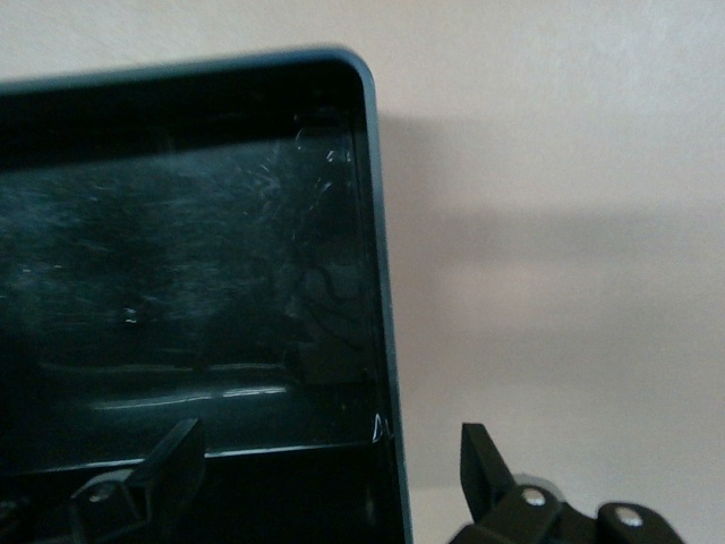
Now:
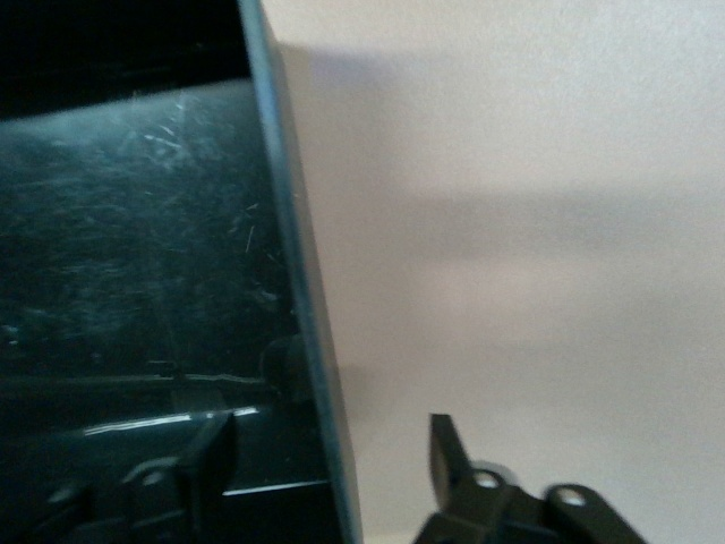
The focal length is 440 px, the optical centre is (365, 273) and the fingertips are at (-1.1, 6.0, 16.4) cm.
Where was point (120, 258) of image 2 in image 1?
[219, 261]
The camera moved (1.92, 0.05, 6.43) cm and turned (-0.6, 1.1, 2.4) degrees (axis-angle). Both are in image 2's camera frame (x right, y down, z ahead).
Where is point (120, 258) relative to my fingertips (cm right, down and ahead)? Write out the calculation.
Same point in image 1: (219, 261)
Lens distortion: small
Without the rotation = (219, 261) rotated by (0.6, -1.1, -2.4) degrees = (209, 263)
Parallax in x = 209 − 120 = 89 px
Pixels from centre = 209 − 365 = -156 px
Depth = (focal length × move right − pixels from centre × move ahead) / parallax = (440 × 1.92 − (-156) × 6.43) / 89 = (844.8 − (-1003.08)) / 89 = 1847.88 / 89 = 20.8 cm
Right of the camera = (x − centre x) × depth / focal length = (120 − 365) × 20.8 / 440 = -11.6 cm
Down from the camera = (y − centre y) × depth / focal length = (258 − 273) × 20.8 / 440 = -0.7 cm
Offset = (right, down, depth) − fingertips = (-11.6, -0.7, 20.8) − (-1.1, 6.0, 16.4) = (-10.5, -6.7, 4.4) cm
Would closing now pinch that exact spot? no
